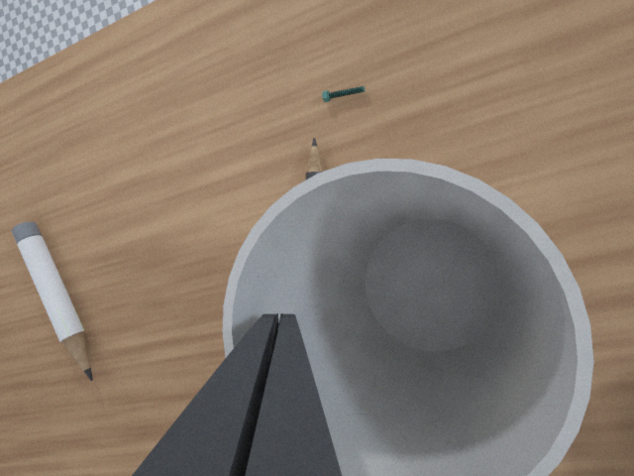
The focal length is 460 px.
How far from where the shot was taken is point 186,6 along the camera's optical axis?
0.242m

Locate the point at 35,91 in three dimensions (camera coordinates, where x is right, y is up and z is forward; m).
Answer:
(-0.173, 0.090, 0.284)

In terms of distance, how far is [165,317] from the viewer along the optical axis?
25.9 cm

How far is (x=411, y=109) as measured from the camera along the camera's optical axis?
0.204 meters

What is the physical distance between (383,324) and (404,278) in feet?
0.078

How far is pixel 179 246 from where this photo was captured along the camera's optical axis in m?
0.253

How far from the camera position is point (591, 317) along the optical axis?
0.184 meters

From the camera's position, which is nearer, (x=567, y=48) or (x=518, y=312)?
(x=518, y=312)

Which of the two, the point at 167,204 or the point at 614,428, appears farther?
the point at 167,204

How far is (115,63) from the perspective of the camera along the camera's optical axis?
26.1 cm

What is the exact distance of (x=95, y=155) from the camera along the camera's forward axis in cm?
27.0

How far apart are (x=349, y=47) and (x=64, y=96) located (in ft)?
0.580

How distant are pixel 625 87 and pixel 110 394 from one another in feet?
0.990

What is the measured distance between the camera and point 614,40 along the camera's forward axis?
17.6 centimetres

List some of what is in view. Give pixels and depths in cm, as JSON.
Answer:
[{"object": "bolt", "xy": [341, 93], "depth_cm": 21.2}, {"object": "marker", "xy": [52, 292], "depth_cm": 27.3}, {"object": "cup", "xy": [422, 319], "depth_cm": 20.4}]

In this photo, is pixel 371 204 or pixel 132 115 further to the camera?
pixel 132 115

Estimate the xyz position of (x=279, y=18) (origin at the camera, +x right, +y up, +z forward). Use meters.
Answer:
(-0.018, 0.106, 0.224)

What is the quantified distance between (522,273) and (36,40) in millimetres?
1496
